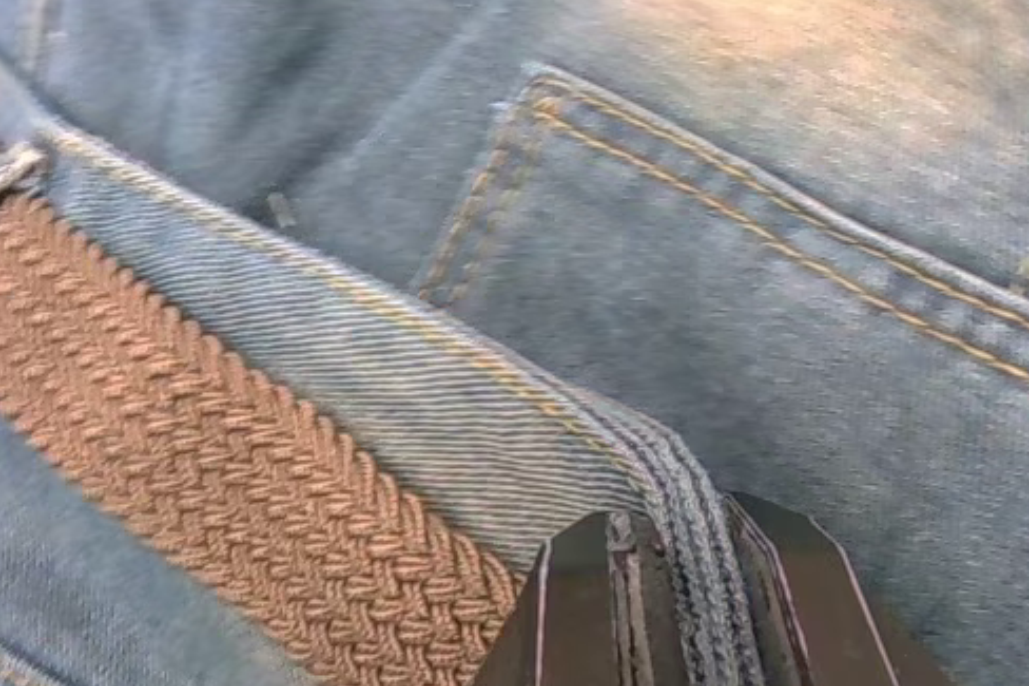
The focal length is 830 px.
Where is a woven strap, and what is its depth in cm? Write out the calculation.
Pixel: (216, 467)
Endpoints: (161, 550), (288, 392)
Size in the image = √((288 − 161)² + (550 − 392)²) = 203 px
Actual size ≈ 2.8 cm
Depth = focal length × actual size / size in the image = 830 × 2.8 / 203 = 11.4 cm
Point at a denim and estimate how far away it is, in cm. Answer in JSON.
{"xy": [924, 237], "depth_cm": 10.9}
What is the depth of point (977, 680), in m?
0.090
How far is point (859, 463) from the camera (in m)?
0.101
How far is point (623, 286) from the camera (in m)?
0.118
